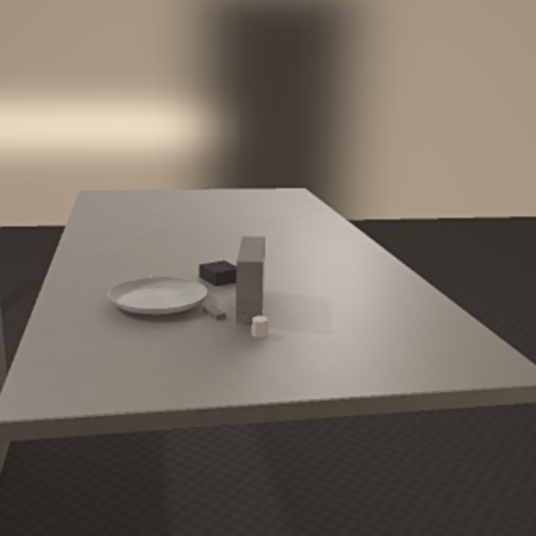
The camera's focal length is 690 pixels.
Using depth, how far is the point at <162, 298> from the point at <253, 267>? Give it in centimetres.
22.3 centimeters

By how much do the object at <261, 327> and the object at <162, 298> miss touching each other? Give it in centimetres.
13.4 centimeters

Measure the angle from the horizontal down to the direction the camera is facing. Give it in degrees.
17°

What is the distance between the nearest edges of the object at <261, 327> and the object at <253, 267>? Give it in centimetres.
3.6 centimeters

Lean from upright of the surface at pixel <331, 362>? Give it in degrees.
90°

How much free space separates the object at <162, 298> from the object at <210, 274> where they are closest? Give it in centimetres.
5.3 centimeters

